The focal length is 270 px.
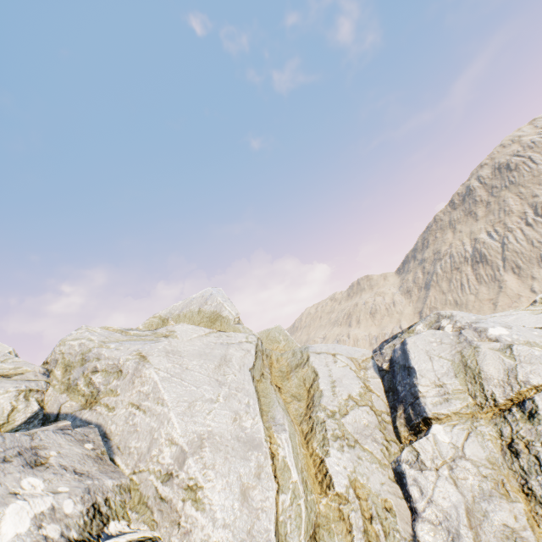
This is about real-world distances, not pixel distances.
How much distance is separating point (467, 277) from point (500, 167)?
38455 millimetres

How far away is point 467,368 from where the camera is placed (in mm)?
8250

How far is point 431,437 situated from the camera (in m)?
7.14

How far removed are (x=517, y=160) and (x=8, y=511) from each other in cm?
10147

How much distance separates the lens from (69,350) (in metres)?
9.21

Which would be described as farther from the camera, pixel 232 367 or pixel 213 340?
pixel 213 340

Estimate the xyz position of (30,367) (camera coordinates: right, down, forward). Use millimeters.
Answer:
(-8146, 3261, 9195)

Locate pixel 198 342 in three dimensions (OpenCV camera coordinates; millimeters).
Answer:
(-2503, 2474, 9367)

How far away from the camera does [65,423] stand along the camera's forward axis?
7238 millimetres

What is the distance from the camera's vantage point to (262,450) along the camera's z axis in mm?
6395

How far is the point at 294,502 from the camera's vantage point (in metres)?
5.70

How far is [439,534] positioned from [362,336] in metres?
78.3

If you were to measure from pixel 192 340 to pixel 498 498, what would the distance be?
28.6 feet

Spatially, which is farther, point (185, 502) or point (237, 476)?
point (237, 476)

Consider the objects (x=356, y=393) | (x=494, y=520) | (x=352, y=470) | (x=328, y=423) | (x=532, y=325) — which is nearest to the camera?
(x=494, y=520)

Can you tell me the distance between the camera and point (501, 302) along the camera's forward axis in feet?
164

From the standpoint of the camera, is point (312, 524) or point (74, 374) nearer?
point (312, 524)

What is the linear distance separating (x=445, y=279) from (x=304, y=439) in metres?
75.1

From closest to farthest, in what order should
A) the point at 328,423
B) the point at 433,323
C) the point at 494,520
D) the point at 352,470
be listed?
the point at 494,520
the point at 352,470
the point at 328,423
the point at 433,323

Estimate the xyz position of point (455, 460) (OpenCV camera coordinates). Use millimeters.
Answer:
(4471, 4594, 6578)

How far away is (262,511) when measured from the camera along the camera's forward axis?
5.22m

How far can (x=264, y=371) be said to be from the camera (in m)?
10.0

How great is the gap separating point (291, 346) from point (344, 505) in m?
10.8
